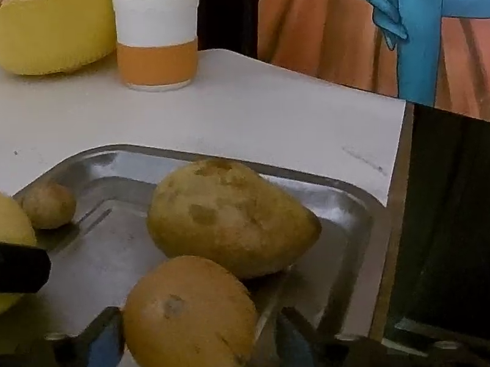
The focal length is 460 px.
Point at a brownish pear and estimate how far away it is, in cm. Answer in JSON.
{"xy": [231, 218], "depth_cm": 18.0}
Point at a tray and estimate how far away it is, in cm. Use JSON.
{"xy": [347, 203], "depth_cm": 24.1}
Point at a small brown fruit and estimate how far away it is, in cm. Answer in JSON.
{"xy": [49, 206], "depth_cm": 23.9}
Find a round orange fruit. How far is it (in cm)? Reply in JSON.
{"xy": [189, 325], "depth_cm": 12.2}
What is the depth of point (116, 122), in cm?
37.2
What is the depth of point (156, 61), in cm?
41.3
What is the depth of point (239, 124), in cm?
36.8
